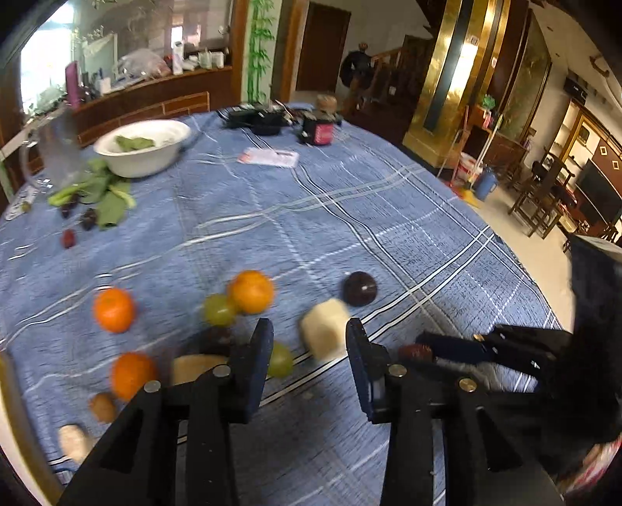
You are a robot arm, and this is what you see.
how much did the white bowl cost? i can't tell the bowl's price from a photo.
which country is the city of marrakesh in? morocco
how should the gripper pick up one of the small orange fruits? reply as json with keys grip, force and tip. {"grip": "close both fingers around the middle of the fruit", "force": "light", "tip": "go slowly so it doesn't roll away or get squashed"}
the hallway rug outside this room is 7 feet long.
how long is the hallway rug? the hallway rug is 7 feet long.
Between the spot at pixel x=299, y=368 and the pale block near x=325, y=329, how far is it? approximately 3.5 cm
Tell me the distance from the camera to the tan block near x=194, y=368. approximately 11.4 cm
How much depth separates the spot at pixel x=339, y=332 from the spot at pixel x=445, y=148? approximately 155.6 cm
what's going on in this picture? black gripper fingers reach over a round table with a blue patterned cloth, where small fruits, pale chunks, leafy greens and a white bowl are spread out in a room with a counter and chairs.
